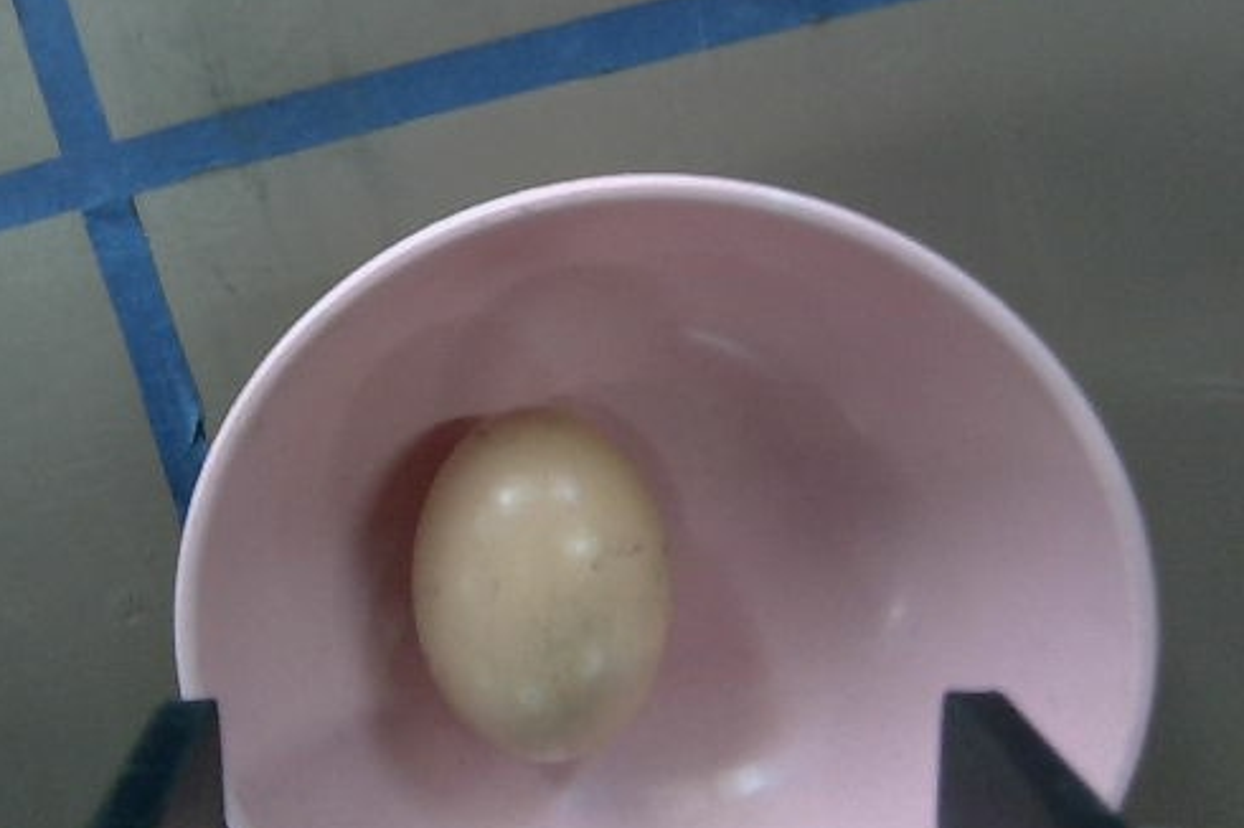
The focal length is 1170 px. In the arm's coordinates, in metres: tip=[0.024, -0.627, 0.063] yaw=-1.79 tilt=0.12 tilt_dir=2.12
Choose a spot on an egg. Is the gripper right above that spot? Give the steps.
Egg: pixel (539, 549)
Where the gripper would land: (573, 638)
Offset right in the image ~ -0.005 m
Offset up in the image ~ 0.013 m
Image right, in the arm's axes = (cos(yaw), sin(yaw)) = (cos(-1.79), sin(-1.79)) = (-0.217, -0.976)
Image up, in the arm's axes = (-sin(yaw), cos(yaw)) = (0.976, -0.217)
Move = offset right * image right + offset up * image up = -0.005 * (-0.217, -0.976) + 0.013 * (0.976, -0.217) = (0.014, 0.002) m
Goal = tip + move = (0.024, -0.627) + (0.014, 0.002) = (0.038, -0.625) m
Length of the move = sqrt(0.014**2 + 0.002**2) = 0.014 m
Lined up (within 0.02 m)? 0.014 < 0.02, so yes
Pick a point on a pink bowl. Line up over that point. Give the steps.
Pink bowl: pixel (907, 524)
Where the gripper would land: (573, 638)
Offset right in the image ~ 0.054 m
Offset up in the image ~ 0.013 m
Image right, in the arm's axes = (cos(yaw), sin(yaw)) = (cos(-1.79), sin(-1.79)) = (-0.217, -0.976)
Image up, in the arm's axes = (-sin(yaw), cos(yaw)) = (0.976, -0.217)
Move = offset right * image right + offset up * image up = 0.054 * (-0.217, -0.976) + 0.013 * (0.976, -0.217) = (0.001, -0.056) m
Goal = tip + move = (0.024, -0.627) + (0.001, -0.056) = (0.025, -0.683) m
Length of the move = sqrt(0.001**2 + (-0.056)**2) = 0.056 m
Already lined up (within 0.02 m)? 0.056 >= 0.02, so no
